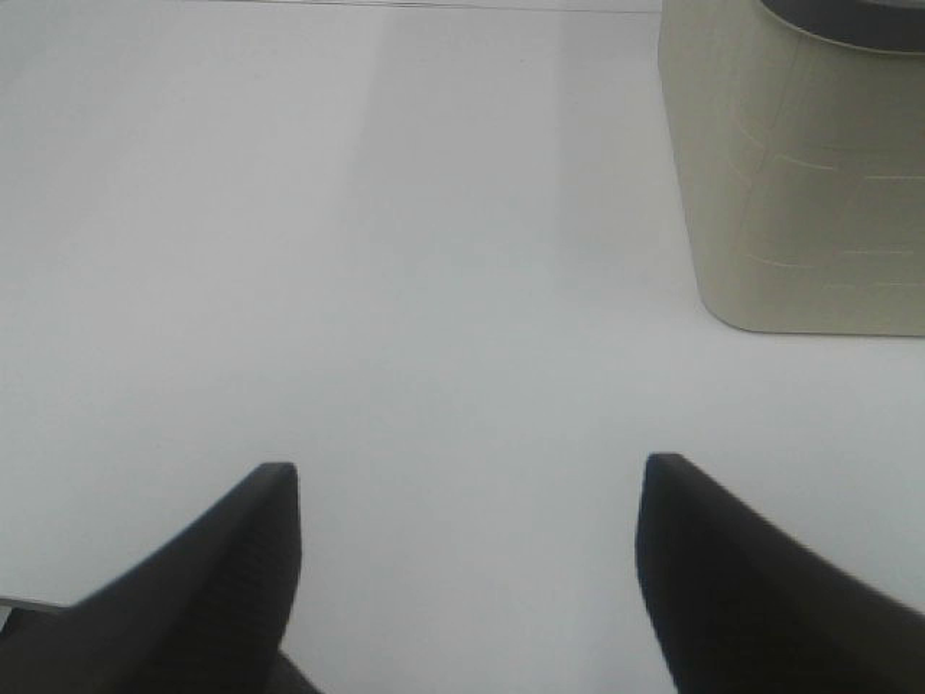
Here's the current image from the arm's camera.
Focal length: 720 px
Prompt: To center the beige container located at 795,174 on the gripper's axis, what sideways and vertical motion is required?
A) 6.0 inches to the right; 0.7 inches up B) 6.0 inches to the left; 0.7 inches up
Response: A

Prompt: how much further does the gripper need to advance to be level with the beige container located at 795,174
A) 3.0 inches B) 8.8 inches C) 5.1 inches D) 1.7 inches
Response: B

